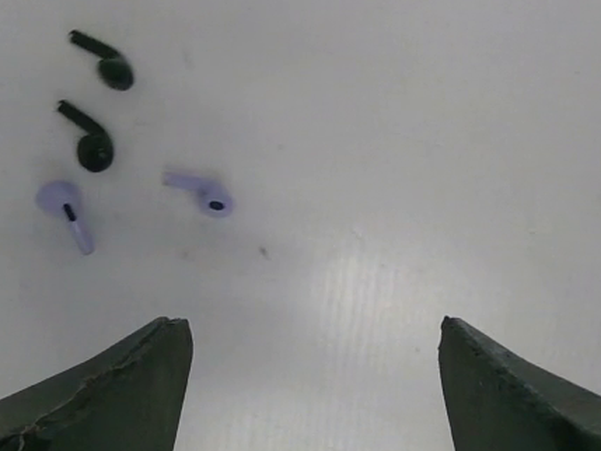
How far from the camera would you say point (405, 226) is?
262 mm

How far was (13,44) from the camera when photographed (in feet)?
0.77

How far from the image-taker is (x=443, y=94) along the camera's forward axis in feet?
0.87

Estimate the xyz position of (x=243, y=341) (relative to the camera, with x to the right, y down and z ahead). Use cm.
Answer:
(-2.6, 5.3, 24.9)

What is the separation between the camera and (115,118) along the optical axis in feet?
0.79

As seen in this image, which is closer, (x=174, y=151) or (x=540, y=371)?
(x=540, y=371)

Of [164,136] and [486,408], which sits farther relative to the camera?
[164,136]

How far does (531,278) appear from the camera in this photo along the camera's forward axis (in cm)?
27.4

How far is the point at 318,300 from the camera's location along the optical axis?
255 mm

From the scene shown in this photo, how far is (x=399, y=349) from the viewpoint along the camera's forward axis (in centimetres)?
26.2

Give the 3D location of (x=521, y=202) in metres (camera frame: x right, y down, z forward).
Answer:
(0.110, -0.011, 0.272)

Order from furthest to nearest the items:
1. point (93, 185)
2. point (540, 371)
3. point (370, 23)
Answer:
point (370, 23) → point (93, 185) → point (540, 371)

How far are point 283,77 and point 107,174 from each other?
89 millimetres

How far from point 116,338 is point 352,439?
0.12 meters

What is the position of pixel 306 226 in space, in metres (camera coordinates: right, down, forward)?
(0.003, 0.001, 0.254)

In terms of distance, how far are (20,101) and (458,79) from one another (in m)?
0.20

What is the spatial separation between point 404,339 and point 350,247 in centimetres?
5.2

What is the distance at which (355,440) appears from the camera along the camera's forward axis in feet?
0.85

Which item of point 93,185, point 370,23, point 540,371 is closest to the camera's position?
point 540,371

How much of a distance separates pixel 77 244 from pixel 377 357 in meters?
0.14

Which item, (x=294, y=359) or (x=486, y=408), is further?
(x=294, y=359)

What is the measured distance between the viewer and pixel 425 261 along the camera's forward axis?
26.4 centimetres

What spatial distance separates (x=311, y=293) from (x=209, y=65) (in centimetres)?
11.2
